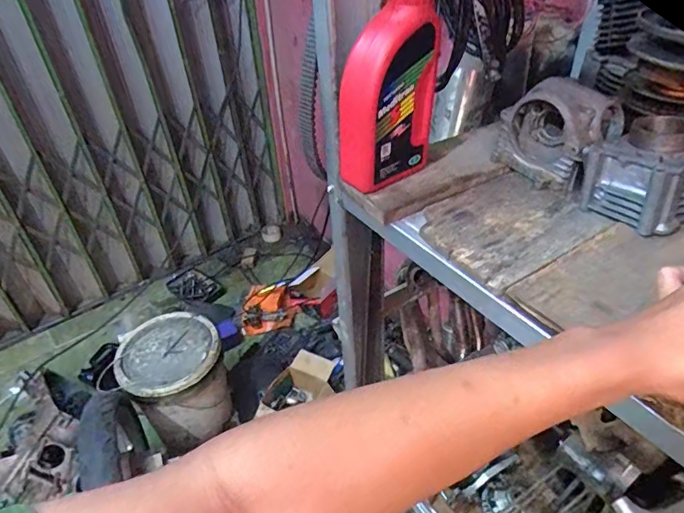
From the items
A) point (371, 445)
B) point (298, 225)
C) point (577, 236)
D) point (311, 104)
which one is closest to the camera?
point (371, 445)

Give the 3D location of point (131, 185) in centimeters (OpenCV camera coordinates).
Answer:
(-87.6, -29.6, 199.3)

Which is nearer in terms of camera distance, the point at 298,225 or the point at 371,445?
the point at 371,445

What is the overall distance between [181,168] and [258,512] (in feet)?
5.767

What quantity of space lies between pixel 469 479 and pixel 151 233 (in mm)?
1569

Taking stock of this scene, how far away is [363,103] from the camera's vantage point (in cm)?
51.1

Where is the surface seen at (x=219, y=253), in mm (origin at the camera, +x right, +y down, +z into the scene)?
(-558, -14, 2182)

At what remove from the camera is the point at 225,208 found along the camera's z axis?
6.968 ft

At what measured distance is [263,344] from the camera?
1.733m

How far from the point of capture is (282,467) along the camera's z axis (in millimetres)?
252

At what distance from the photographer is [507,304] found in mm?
466

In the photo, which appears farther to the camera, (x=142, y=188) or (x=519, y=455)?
(x=142, y=188)

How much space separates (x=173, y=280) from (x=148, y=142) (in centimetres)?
59.9

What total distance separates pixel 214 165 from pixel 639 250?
5.528 ft

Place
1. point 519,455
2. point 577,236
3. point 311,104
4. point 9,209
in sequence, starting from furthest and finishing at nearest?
1. point 9,209
2. point 519,455
3. point 311,104
4. point 577,236

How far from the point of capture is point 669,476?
2.569 feet

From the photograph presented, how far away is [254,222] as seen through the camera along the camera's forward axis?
7.444 feet

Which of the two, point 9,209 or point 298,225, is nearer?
point 9,209

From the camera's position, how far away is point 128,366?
137.9 centimetres

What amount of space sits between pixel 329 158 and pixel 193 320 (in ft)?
3.244

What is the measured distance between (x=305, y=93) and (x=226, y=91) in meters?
1.283

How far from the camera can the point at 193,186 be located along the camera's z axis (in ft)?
6.388

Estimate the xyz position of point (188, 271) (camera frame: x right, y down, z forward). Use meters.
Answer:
(-0.673, 0.065, 2.101)
